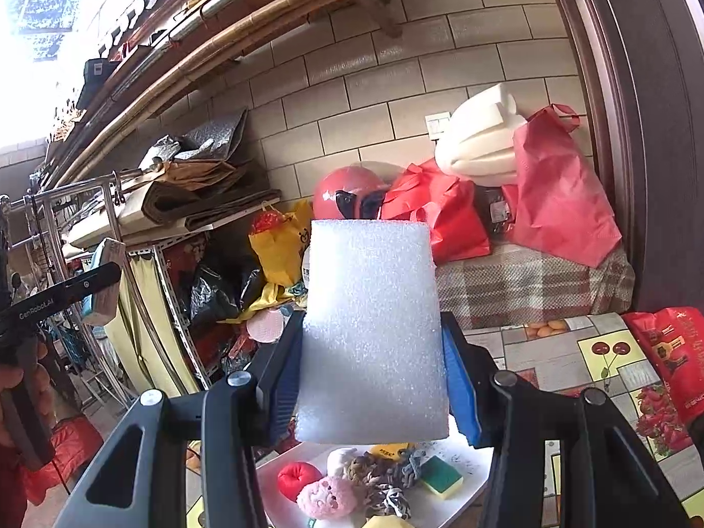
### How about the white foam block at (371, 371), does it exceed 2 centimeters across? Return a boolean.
True

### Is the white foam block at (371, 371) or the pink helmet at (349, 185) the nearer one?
The nearer one is the white foam block.

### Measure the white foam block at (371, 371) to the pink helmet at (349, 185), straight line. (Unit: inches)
Roughly 33.8 inches.

